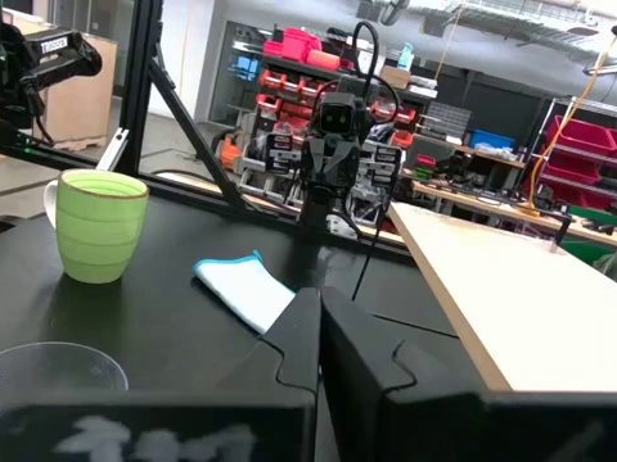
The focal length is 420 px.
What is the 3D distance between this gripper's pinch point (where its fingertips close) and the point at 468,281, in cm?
22.0

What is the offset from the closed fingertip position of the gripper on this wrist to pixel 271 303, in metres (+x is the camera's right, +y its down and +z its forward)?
(-0.046, 0.066, 0.372)

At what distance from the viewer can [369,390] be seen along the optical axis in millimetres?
62

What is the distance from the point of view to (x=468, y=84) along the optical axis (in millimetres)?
3110

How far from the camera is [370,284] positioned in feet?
2.04

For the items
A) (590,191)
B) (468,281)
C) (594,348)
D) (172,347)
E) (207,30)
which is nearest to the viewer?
(594,348)

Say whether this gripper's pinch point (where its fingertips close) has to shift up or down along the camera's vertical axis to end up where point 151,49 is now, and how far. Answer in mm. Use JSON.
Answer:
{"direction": "up", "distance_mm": 301}

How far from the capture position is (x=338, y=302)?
9.2 centimetres

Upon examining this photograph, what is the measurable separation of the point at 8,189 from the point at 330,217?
97.37 inches

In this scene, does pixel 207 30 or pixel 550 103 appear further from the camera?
pixel 207 30

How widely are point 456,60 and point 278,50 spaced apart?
2009 mm

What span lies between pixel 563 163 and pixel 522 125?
421 millimetres

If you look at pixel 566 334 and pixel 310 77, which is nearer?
pixel 566 334

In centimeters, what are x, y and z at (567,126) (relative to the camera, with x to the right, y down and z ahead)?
(166.1, -67.4, 277.1)

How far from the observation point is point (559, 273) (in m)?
0.38

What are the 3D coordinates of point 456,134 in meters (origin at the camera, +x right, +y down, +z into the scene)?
(1.040, -0.684, 2.997)

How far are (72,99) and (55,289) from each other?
130.10 inches

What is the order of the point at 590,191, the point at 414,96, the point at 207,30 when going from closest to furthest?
the point at 414,96, the point at 590,191, the point at 207,30

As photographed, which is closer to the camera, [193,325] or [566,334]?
[566,334]

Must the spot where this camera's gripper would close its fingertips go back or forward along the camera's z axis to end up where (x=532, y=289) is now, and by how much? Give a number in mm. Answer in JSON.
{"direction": "forward", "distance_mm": 208}

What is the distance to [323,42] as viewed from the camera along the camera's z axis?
2057 mm

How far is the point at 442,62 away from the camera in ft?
10.66

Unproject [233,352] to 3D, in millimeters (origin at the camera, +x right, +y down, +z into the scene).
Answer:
(-71, 114, 387)

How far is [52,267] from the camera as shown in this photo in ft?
1.45

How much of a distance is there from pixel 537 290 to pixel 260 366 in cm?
31.0

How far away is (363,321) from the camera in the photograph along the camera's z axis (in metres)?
0.08

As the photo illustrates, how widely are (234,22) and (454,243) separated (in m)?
4.24
